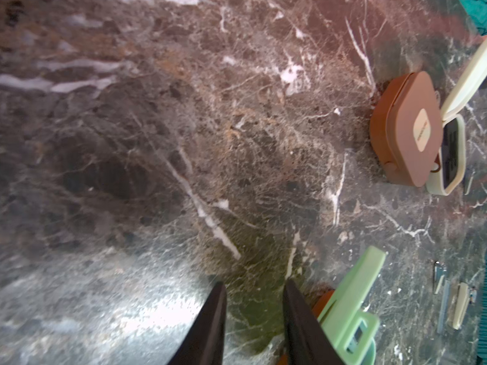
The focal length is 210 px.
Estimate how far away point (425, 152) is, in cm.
25.6
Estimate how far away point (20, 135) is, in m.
0.095
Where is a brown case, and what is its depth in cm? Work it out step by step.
Pixel: (405, 125)
Edge pixels: (401, 76), (411, 185)
Apparent size = √((411 − 401)² + (185 − 76)²) = 109 px
Physical size ≈ 11.9 cm
Distance = focal length × physical size ÷ apparent size = 210 × 11.9 ÷ 109 = 22.9 cm
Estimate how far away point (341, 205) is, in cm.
21.9
